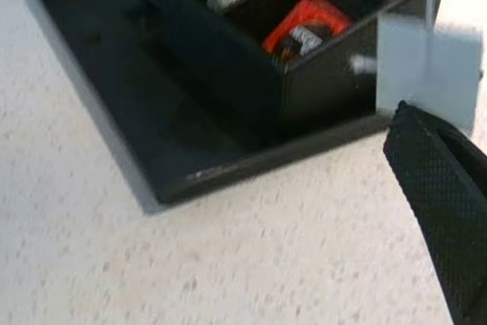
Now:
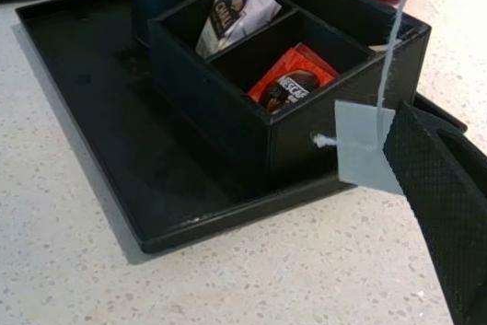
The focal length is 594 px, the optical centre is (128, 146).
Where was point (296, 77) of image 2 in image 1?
[310, 27]
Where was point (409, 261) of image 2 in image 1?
hidden
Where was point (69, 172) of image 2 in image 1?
[82, 129]
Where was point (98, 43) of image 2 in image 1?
[107, 3]
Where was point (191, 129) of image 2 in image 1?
[203, 84]
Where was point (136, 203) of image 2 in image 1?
[150, 156]
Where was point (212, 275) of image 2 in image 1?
[228, 224]
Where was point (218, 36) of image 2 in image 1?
out of view
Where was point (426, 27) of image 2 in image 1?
out of view
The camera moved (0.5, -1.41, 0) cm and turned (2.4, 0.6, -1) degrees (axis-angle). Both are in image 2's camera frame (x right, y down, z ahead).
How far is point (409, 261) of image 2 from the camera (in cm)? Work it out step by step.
In image 1: hidden, so can't triangulate
Estimated depth ≈ 33.6 cm
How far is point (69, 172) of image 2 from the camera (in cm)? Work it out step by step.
In image 1: (82, 129)
Lens distortion: small
With the camera's turn undone = (82, 129) rotated by (-2.4, -0.6, 1) degrees = (76, 153)
Parallax in y = 153 - 172 = -19 px
Pixels from centre = 153 - 146 = 7 px
Depth = (focal length · move down - pixels from centre · move ahead) / parallax = (594 · (-1.41) - 7 · 0) / (-19) = (-837.54 - 0) / (-19) = -837.54 / (-19) = 44.1 cm
